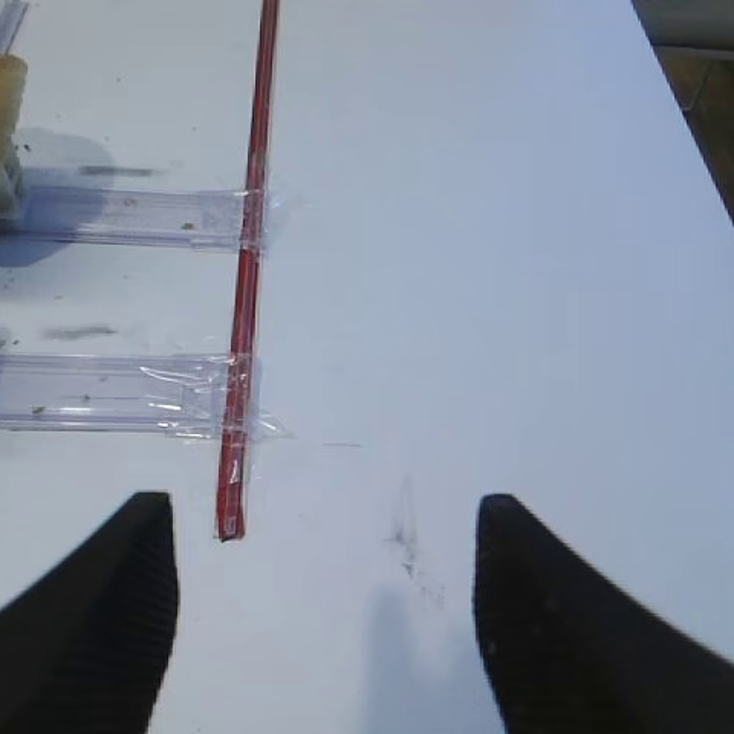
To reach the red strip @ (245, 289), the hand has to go left.
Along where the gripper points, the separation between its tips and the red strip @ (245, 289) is 10.0 in.
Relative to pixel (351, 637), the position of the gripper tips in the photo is higher.
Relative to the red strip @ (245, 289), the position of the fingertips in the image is lower.
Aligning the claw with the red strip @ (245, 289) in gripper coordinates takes 1.5 in left and 1.4 in down.
